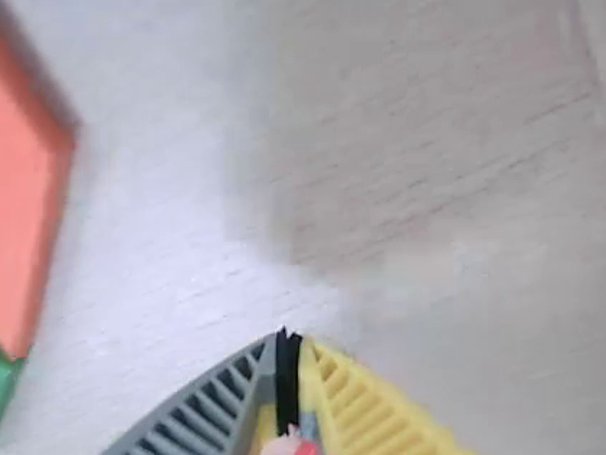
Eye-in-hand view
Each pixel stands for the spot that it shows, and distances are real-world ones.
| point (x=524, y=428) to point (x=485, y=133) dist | 7.5 cm. |
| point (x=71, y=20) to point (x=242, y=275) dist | 5.6 cm. |
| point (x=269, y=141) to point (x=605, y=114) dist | 6.0 cm. |
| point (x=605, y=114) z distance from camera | 11.5 cm. |
